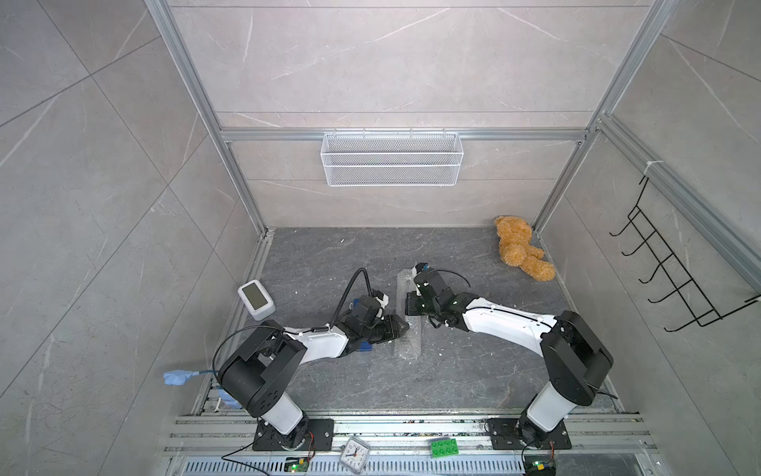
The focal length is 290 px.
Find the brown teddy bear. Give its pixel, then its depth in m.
(514, 233), 1.103 m
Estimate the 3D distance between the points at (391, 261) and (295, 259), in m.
0.376
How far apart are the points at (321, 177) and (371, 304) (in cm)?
46.2
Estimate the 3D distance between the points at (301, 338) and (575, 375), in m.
0.456
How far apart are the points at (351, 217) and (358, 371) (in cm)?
63.6
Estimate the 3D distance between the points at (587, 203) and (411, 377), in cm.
82.2
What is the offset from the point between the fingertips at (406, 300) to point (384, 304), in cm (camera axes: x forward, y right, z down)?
-3.7, -6.9, 0.6
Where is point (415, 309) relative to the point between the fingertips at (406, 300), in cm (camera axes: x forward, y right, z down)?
-10.0, 1.7, 0.9
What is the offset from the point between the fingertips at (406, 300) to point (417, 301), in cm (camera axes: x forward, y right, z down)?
-10.7, 2.2, -1.4
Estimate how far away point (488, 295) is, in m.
1.026
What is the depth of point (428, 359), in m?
0.880
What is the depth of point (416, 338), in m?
0.869
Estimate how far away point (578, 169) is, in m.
1.023
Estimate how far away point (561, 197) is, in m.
1.118
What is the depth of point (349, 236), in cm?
120.9
